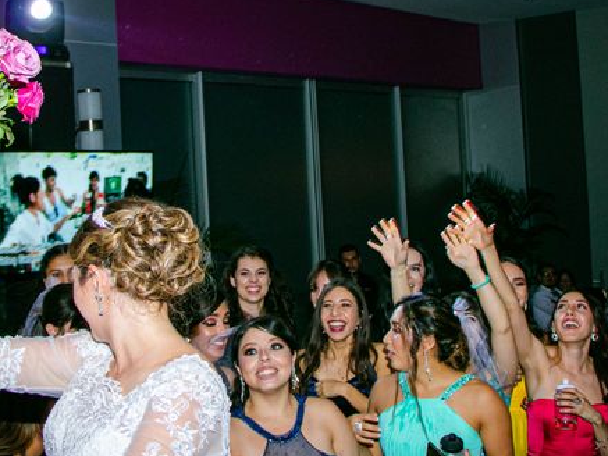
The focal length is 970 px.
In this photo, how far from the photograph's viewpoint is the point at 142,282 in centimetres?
196

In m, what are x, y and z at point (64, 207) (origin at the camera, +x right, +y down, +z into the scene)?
(-1.35, -0.12, 5.55)

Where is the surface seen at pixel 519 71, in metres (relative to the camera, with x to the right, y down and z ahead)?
(2.26, -1.64, 10.08)

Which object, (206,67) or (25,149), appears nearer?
(25,149)

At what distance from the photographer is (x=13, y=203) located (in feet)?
17.7

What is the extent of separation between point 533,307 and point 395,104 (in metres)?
3.95

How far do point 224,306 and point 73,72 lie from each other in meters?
2.59

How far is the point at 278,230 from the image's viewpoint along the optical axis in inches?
326

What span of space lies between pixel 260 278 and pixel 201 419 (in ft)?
10.2

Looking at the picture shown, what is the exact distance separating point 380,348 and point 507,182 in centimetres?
627

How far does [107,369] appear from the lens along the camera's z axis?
7.04 feet

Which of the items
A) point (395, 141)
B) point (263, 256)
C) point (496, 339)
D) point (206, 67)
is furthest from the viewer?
point (395, 141)

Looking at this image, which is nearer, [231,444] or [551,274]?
[231,444]

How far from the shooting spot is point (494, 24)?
1025cm

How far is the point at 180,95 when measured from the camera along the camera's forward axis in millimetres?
7650

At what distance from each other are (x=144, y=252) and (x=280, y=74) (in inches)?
251

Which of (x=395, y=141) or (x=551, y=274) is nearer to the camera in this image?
(x=551, y=274)

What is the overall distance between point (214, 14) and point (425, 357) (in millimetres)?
4957

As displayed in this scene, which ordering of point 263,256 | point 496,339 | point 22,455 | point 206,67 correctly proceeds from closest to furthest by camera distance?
point 22,455 < point 496,339 < point 263,256 < point 206,67

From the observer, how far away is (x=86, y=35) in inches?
252

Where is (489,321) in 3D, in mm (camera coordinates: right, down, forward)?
(673, 342, 3533)

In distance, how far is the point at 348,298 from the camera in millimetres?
4197

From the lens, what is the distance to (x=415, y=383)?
3260mm
